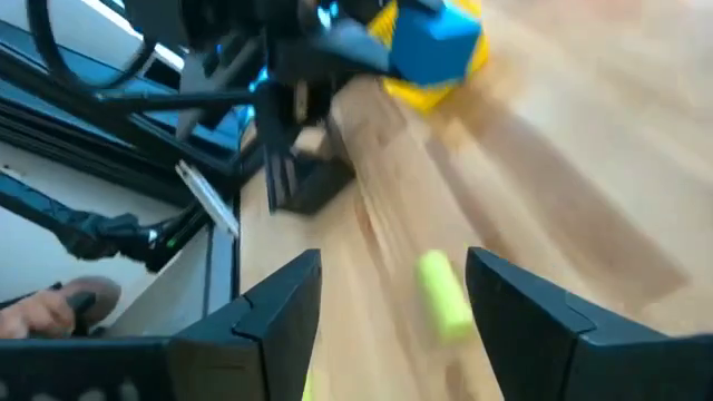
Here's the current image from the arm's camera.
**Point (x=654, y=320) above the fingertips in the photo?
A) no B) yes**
A)

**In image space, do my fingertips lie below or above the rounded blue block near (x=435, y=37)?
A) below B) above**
A)

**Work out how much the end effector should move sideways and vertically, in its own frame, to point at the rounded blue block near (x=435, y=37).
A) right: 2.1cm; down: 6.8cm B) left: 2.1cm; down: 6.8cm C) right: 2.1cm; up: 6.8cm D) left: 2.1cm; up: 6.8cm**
C)

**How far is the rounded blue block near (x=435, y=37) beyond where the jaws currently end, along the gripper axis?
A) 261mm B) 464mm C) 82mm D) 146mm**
C)

